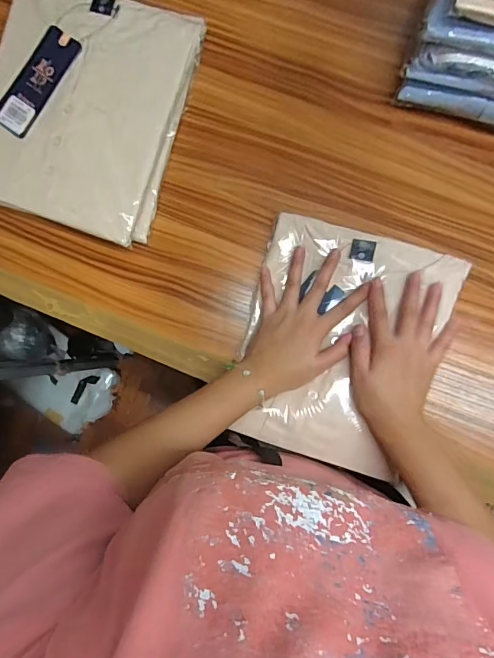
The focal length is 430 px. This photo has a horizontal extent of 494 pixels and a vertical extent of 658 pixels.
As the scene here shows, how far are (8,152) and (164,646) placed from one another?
0.520 m

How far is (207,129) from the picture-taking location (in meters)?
0.535

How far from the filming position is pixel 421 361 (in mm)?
464

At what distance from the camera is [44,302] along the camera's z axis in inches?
20.67

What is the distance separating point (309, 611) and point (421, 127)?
20.64 inches

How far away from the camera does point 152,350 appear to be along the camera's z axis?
514mm

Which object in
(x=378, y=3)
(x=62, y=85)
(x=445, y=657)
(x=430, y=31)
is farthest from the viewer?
(x=378, y=3)

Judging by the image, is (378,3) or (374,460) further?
(378,3)

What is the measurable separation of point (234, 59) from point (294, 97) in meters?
0.082

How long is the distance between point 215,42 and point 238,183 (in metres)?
0.159

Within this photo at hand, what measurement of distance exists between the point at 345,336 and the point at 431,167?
21.9 centimetres

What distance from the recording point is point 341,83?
547 mm

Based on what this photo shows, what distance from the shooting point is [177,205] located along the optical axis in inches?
21.08

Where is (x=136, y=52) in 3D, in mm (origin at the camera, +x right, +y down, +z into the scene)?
(-123, -295, 498)

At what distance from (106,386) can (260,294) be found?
3.254ft

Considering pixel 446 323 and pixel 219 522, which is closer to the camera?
pixel 219 522

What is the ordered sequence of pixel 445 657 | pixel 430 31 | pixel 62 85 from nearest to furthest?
pixel 445 657 < pixel 430 31 < pixel 62 85

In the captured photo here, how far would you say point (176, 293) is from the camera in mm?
526

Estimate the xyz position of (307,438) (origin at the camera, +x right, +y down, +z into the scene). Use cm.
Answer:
(6.5, 12.4, 47.9)

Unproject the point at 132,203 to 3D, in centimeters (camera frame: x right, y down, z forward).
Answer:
(-13.1, -13.6, 49.3)

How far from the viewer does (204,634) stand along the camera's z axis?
0.168m

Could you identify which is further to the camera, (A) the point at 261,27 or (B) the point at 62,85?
(A) the point at 261,27

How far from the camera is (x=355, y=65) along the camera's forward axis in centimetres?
54.5
